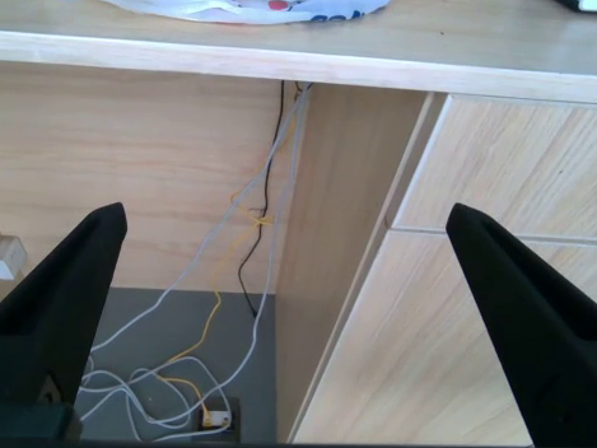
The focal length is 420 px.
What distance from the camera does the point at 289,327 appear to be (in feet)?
2.963

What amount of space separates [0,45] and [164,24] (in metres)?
0.099

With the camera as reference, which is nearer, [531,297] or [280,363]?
[531,297]

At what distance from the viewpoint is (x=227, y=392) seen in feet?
3.484

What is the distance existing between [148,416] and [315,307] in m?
0.614

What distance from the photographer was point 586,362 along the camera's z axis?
8.2 cm

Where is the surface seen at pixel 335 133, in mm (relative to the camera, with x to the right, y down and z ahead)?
(50, -124, 600)

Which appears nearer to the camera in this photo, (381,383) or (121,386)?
(381,383)

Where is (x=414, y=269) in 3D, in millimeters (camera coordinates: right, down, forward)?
(100, 40, 384)

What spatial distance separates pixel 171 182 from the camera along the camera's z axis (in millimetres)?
956

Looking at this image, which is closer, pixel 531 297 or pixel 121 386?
pixel 531 297

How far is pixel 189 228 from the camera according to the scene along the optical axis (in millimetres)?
1060

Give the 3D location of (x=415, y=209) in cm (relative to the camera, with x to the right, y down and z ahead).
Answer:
(8.7, -1.0, 33.2)

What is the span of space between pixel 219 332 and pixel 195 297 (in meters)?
0.133

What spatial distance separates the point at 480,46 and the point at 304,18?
11.0 centimetres

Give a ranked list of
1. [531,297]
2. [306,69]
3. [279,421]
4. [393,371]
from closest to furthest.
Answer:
[531,297], [306,69], [393,371], [279,421]

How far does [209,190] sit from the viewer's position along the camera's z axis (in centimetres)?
97.4

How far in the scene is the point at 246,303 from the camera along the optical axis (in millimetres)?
1222

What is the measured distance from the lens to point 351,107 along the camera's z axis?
0.524m

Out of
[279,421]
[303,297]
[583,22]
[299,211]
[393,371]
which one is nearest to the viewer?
[583,22]

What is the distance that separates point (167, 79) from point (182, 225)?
0.385 meters

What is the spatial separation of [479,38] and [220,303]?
104.6cm

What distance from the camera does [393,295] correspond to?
1.366 ft
